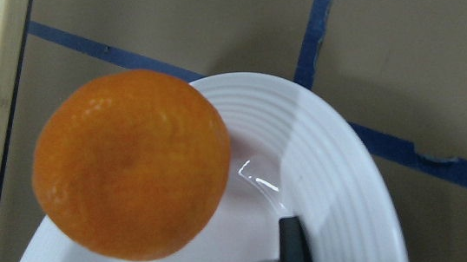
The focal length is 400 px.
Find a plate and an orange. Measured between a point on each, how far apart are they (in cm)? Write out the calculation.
Plate: at (301, 163), depth ~ 14.3 cm
Orange: at (132, 163), depth ~ 13.0 cm
Offset in the image plane ~ 5.5 cm
Depth offset = 14.3 - 13.0 = 1.3 cm
Straight-line distance = sqrt(offset in the image plane**2 + depth offset**2) = sqrt(5.5**2 + 1.3**2) = 5.7 cm
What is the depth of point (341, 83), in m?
0.173
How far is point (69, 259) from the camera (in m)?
0.210
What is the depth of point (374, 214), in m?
0.118
